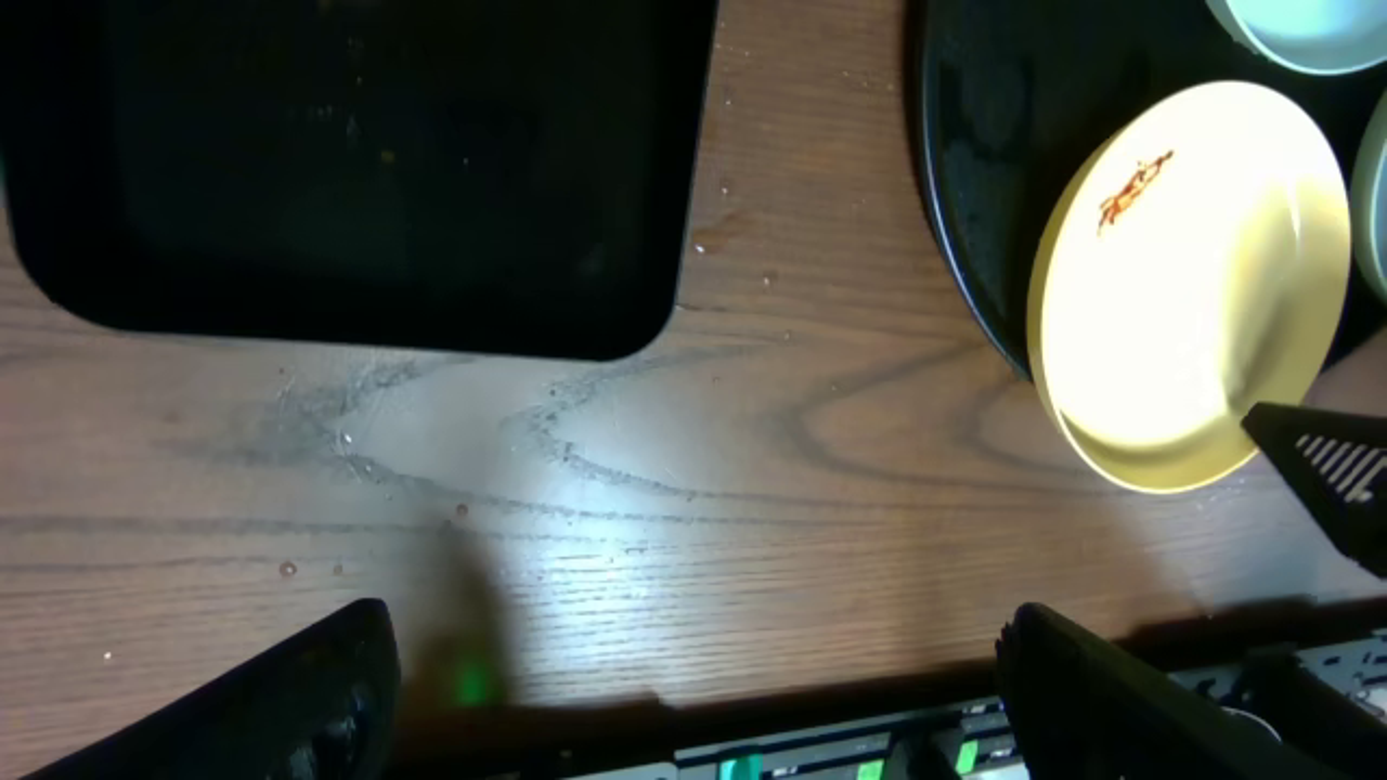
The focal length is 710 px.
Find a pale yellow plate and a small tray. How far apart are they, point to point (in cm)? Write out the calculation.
Pale yellow plate: pixel (1193, 258), depth ≈ 33.8 cm
Small tray: pixel (1043, 72), depth ≈ 29.2 cm
Offset in the image plane ≈ 11.8 cm
Depth offset = 33.8 − 29.2 = 4.6 cm
Total distance = √(offset in the image plane² + depth offset²) = √(11.8² + 4.6²) = 12.7 cm
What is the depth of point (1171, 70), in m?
0.31
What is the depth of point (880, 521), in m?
0.36
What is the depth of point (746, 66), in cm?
26.3
